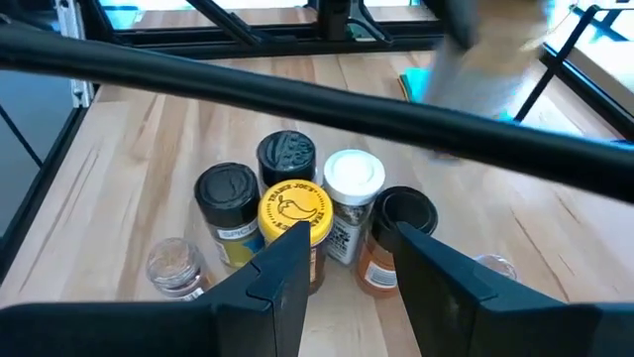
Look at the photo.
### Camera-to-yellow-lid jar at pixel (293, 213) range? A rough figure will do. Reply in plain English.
Along the camera's viewing axis, the yellow-lid jar at pixel (293, 213) is 8 inches out.

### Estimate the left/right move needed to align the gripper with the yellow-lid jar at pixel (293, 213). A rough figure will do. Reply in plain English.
I need to move sideways to line up with the yellow-lid jar at pixel (293, 213), and the move is 1 inch to the left.

